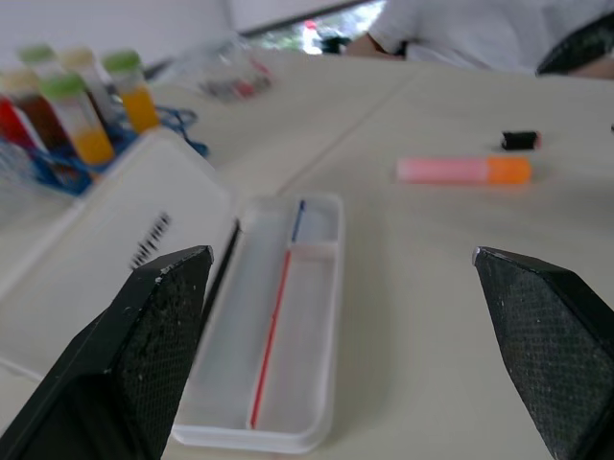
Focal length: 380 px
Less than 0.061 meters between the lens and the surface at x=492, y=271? No
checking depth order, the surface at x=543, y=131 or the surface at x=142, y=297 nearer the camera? The surface at x=142, y=297
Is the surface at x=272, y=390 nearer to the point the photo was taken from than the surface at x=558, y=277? No
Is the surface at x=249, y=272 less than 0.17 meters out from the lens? No
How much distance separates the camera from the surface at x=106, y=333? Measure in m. Roughly 0.061 meters
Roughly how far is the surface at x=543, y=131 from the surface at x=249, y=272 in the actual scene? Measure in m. Roughly 0.353 meters
